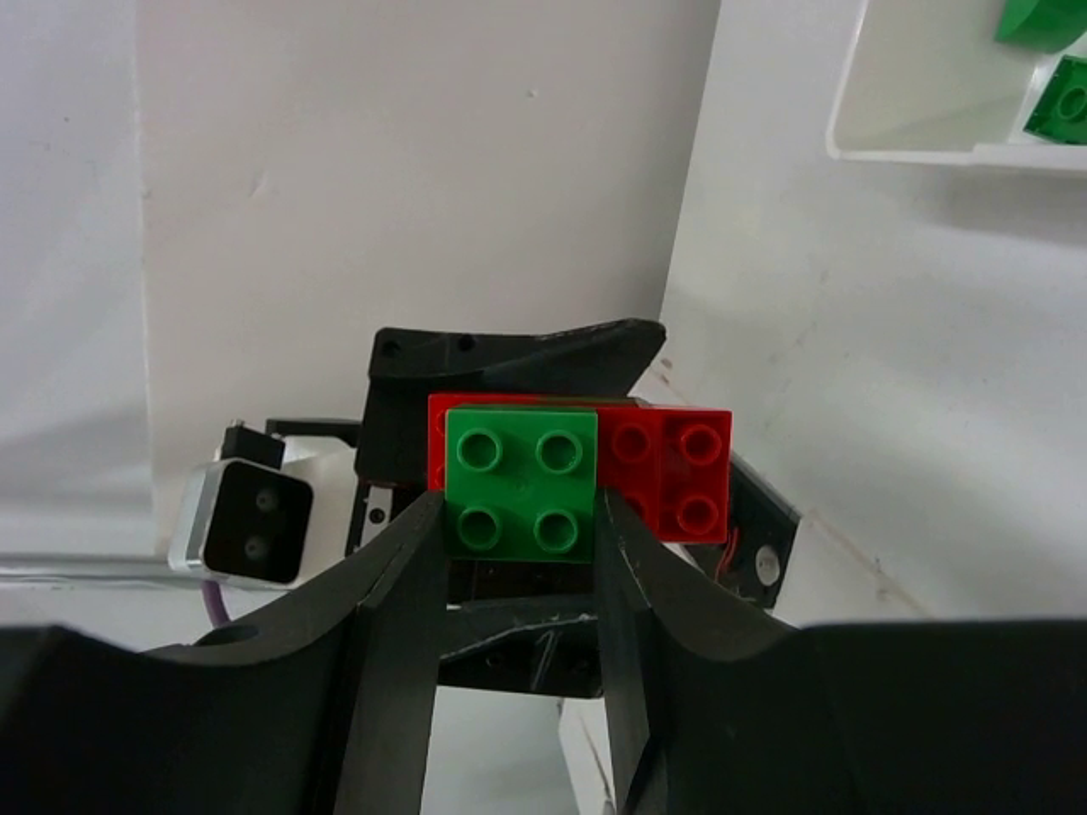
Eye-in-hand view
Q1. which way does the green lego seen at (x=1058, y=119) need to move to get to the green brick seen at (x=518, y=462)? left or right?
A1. left

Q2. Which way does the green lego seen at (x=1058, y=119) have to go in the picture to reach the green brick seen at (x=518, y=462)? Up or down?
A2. down

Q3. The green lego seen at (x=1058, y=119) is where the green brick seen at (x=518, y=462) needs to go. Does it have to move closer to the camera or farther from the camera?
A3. farther

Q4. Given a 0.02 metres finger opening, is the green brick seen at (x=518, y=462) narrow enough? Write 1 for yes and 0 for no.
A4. 0

